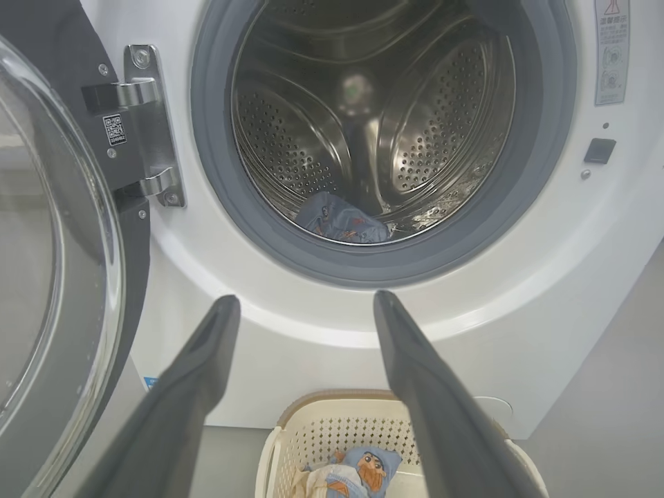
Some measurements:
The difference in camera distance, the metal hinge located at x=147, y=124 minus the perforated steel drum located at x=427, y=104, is -32.1 centimeters.
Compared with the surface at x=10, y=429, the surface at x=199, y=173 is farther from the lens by 14.9 centimeters.
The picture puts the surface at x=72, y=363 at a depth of 18.3 centimeters.
